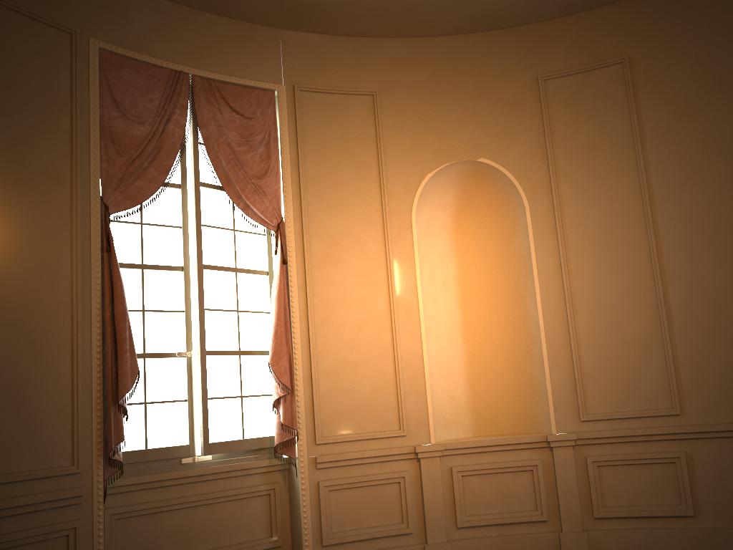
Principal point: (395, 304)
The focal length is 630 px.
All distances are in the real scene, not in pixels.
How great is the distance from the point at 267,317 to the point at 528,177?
2.38 m

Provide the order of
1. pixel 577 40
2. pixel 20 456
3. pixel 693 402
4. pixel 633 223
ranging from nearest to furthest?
pixel 20 456
pixel 693 402
pixel 633 223
pixel 577 40

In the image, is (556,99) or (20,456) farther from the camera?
(556,99)

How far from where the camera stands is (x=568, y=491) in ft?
15.5

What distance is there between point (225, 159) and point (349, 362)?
1765 millimetres

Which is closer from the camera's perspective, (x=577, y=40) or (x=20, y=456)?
(x=20, y=456)

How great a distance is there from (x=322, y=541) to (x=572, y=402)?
2.12 m

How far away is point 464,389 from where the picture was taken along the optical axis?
17.6ft

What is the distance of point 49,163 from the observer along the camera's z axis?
3.87 metres

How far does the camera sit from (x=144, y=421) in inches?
168

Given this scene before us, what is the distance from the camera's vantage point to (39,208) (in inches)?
149

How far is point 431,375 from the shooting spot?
5120 mm

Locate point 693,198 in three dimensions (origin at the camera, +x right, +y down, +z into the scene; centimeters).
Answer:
(221, -79, 472)

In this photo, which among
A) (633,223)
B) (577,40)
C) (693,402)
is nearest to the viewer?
(693,402)

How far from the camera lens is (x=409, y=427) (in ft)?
15.9

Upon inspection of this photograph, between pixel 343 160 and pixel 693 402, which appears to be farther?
pixel 343 160

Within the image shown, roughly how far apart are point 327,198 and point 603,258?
7.23 ft

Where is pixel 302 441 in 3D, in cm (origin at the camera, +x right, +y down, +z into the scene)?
(-68, 99, 460)

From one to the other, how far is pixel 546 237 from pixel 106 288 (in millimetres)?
3236

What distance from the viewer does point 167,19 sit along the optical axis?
4622 mm

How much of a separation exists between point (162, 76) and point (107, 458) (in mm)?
2658

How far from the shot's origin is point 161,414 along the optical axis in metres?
4.33

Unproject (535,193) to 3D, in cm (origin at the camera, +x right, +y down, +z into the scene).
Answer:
(113, -89, 513)
